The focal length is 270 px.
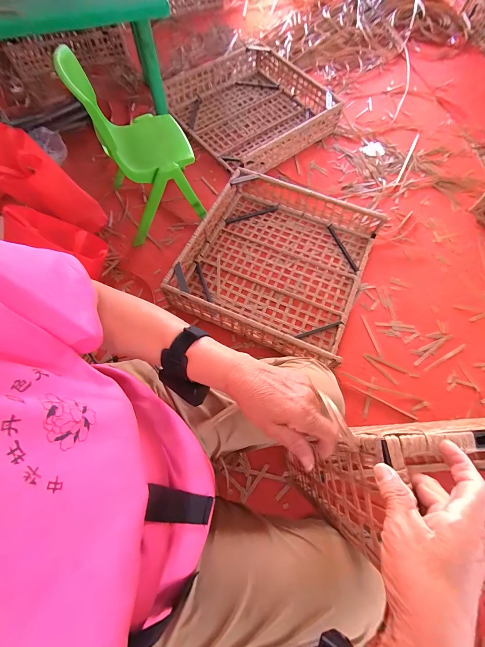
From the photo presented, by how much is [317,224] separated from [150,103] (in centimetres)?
91.4

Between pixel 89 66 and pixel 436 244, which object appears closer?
pixel 436 244

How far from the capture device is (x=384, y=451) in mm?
262

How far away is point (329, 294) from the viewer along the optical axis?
3.388 ft

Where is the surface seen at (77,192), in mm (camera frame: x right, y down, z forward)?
(-560, -445, 919)

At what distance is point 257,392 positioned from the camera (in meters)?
0.295

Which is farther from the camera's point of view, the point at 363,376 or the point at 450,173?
the point at 450,173

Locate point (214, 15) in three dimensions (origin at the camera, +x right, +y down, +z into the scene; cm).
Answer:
(-15.7, -175.0, 153.8)

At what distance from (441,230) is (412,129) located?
0.630 m

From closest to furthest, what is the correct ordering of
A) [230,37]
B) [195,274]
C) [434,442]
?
[434,442]
[195,274]
[230,37]

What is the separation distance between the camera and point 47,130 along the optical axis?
1.123 metres

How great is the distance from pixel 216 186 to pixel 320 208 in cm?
46.5

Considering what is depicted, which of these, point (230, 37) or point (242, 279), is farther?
point (230, 37)

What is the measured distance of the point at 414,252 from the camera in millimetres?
1114

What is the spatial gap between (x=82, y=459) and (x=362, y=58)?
2.250 meters

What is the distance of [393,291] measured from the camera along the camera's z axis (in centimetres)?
104.2

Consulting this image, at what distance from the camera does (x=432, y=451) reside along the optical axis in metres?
0.259

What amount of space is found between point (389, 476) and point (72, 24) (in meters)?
1.233

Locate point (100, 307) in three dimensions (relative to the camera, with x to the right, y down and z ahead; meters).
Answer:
(-0.172, -0.019, 0.329)

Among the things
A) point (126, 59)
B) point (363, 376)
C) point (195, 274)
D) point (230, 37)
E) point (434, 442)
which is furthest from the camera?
point (230, 37)

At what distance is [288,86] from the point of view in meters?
1.382

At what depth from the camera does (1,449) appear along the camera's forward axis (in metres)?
0.168

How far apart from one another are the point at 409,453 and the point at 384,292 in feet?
2.948
